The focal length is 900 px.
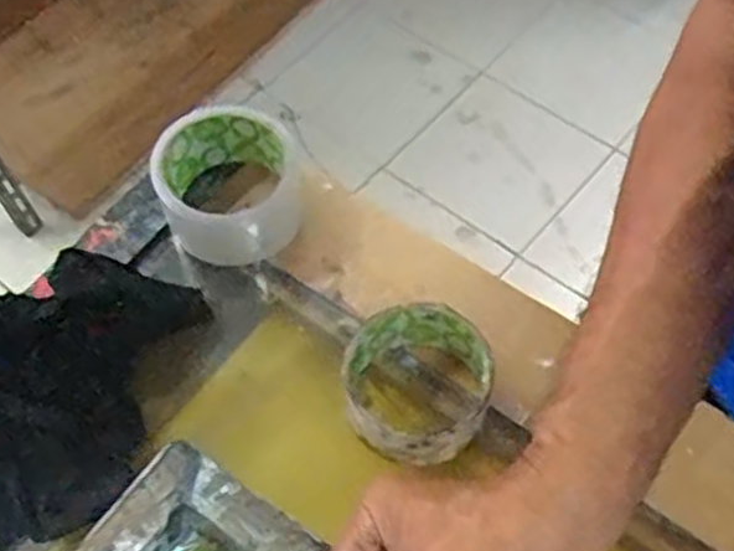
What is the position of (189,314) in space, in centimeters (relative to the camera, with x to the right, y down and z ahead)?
(-11.0, 2.5, 56.1)

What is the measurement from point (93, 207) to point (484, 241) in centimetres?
68.3

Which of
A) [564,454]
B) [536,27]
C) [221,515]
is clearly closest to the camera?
[564,454]

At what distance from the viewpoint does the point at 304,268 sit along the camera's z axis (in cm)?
57.9

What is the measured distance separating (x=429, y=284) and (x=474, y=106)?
46.40 inches

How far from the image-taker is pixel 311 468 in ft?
1.851

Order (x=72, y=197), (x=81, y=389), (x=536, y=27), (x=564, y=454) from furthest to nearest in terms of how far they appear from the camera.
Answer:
(x=536, y=27), (x=72, y=197), (x=81, y=389), (x=564, y=454)

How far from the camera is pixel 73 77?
170.0 centimetres

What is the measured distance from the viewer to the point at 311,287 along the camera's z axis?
0.573 meters

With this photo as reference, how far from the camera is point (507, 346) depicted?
54.5 cm

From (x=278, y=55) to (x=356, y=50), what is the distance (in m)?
0.152

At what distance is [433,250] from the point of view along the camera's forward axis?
58.7cm

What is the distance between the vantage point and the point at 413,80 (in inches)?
69.53

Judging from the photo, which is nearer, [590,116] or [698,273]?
[698,273]

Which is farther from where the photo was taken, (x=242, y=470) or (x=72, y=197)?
(x=72, y=197)

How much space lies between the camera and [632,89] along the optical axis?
5.833 feet

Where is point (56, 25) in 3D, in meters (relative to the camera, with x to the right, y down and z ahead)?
(-0.564, -0.450, 1.698)

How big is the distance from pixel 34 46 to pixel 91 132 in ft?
0.573

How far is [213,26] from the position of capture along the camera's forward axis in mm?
1839

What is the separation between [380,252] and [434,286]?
0.044m

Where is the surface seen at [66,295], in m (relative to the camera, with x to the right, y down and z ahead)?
(-0.170, 0.012, 0.513)

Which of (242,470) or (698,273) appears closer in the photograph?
(698,273)

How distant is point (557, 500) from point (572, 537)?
1.6 centimetres
